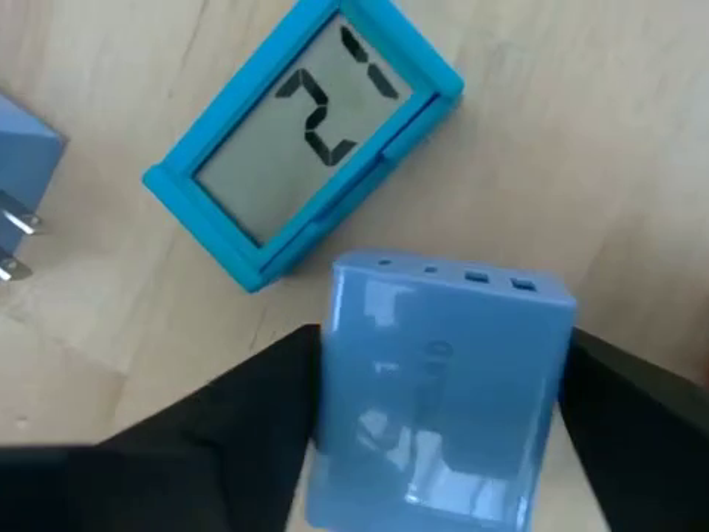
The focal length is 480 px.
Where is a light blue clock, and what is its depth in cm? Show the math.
Position in the image: (303, 141)
Edge pixels: (241, 69), (366, 194)
Span in pixels = √((366 − 241)² + (194 − 69)²) = 177 px
True span ≈ 3.5 cm
Distance = focal length × true span / span in pixels = 480 × 3.5 / 177 = 9.5 cm
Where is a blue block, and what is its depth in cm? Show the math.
Position in the image: (436, 392)
Edge pixels: (320, 387), (552, 412)
Span in pixels = √((552 − 320)² + (412 − 387)²) = 233 px
True span ≈ 4.1 cm
Distance = focal length × true span / span in pixels = 480 × 4.1 / 233 = 8.4 cm
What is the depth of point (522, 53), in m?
0.10
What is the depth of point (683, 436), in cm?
6.4
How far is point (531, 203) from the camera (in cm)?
10.6
